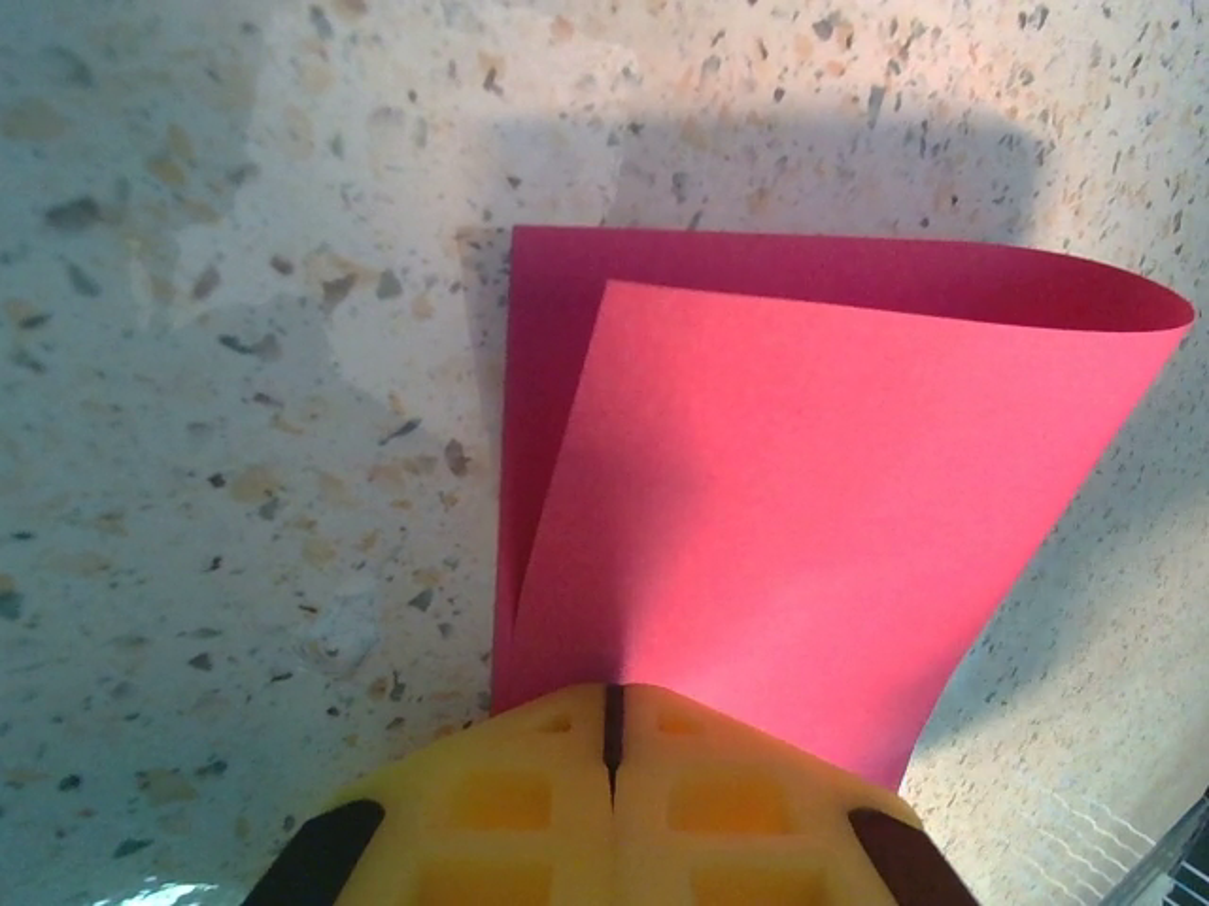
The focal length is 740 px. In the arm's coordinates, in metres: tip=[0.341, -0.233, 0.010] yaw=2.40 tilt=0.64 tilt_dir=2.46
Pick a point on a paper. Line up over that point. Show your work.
Paper: pixel (796, 452)
Going straight down, the gripper lands at: (604, 711)
Gap right in the image ≈ 0.024 m
Gap up in the image ≈ 0.033 m
Image right, in the arm's axes = (cos(yaw), sin(yaw)) = (cos(2.40), sin(2.40)) = (-0.737, 0.675)
Image up, in the arm's axes = (-sin(yaw), cos(yaw)) = (-0.675, -0.737)
Move = gap right × image right + gap up × image up = 0.024 × (-0.737, 0.675) + 0.033 × (-0.675, -0.737) = (-0.040, -0.008) m
New position = tip + move = (0.341, -0.233) + (-0.040, -0.008) = (0.301, -0.241) m
Length of the move = √((-0.040)² + (-0.008)²) = 0.041 m
Lined up before moving (within 0.02 m)? 0.041 ≥ 0.02, so no
